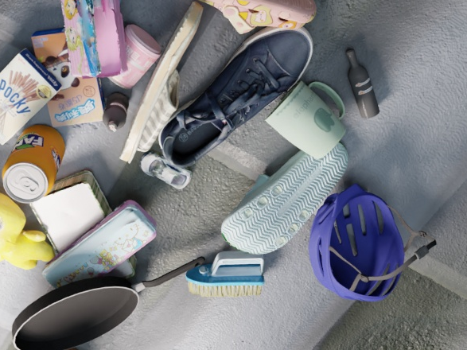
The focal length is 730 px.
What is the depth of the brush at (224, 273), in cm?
127.3
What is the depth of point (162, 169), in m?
1.19
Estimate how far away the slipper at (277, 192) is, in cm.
120.0
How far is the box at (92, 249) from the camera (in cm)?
121.5
